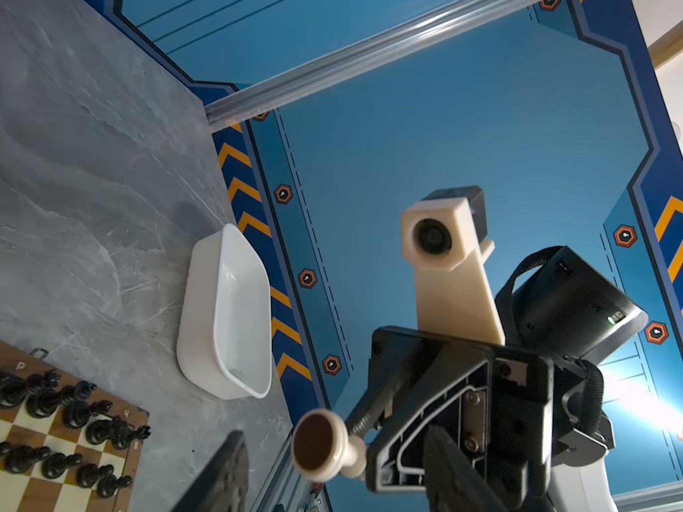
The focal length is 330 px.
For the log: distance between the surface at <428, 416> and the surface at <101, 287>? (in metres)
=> It comes to 0.352 m.
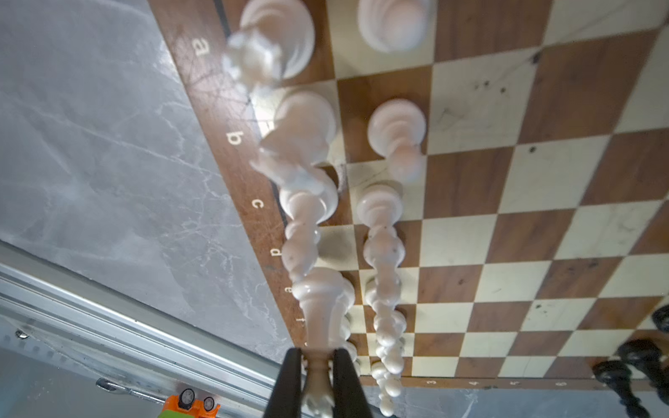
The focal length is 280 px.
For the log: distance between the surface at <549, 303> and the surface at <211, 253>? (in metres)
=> It comes to 0.165 m.
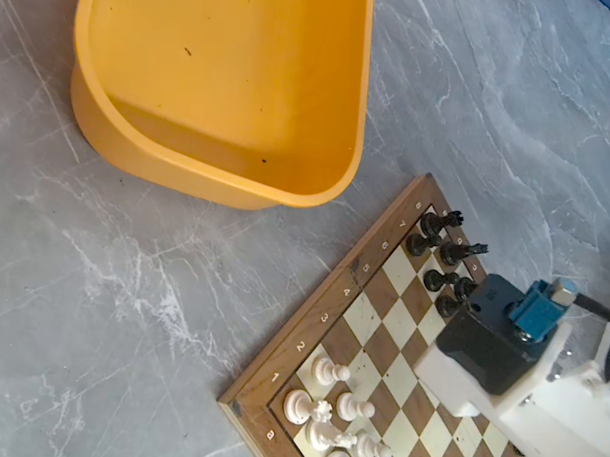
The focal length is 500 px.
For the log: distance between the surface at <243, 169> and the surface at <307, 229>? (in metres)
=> It comes to 0.061 m.
